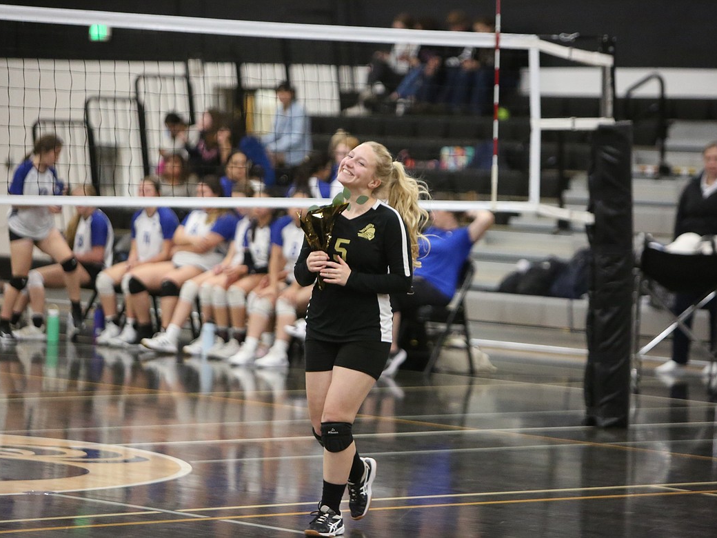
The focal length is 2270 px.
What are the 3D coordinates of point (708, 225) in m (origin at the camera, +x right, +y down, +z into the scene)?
(2.87, -0.35, 18.60)

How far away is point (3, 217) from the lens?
32.9 meters

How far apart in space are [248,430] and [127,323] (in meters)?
7.39

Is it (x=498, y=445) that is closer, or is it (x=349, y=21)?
(x=498, y=445)

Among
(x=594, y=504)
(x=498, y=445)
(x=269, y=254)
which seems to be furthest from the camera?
(x=269, y=254)

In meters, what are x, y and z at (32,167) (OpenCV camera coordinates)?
(-2.72, -0.85, 18.89)

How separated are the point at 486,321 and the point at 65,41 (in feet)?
33.1

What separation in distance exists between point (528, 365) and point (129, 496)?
9.95 metres

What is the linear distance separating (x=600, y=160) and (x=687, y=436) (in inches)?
69.0

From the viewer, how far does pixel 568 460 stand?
12.0 meters

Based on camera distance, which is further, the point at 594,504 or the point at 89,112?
the point at 89,112

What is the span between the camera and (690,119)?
2770 centimetres

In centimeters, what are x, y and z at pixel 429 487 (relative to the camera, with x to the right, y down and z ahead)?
(33, 102, 1059)

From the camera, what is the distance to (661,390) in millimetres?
17086

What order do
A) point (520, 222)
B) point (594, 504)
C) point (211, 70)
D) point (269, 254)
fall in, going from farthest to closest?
point (211, 70) → point (520, 222) → point (269, 254) → point (594, 504)

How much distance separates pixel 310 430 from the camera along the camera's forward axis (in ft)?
42.9

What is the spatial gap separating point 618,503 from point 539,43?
16.3ft

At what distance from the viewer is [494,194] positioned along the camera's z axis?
14583 millimetres

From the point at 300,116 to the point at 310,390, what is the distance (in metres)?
14.4

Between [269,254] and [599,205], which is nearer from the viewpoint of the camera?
[599,205]

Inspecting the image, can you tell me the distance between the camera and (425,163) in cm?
2633

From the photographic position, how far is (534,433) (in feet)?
44.5

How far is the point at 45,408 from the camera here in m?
13.8
